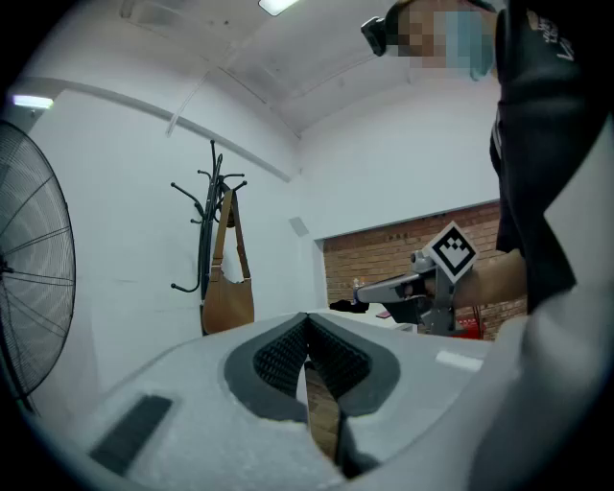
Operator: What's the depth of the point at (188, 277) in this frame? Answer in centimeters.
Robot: 69.7 centimeters.
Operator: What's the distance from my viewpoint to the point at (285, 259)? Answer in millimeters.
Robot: 1399 millimeters.
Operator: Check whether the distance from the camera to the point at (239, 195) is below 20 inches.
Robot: Nope.
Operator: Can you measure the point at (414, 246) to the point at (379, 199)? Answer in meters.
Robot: 0.535 meters.
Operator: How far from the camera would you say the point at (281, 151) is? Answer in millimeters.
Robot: 1509 millimeters.
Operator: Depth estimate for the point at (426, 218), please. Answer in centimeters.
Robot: 107.9 centimeters.
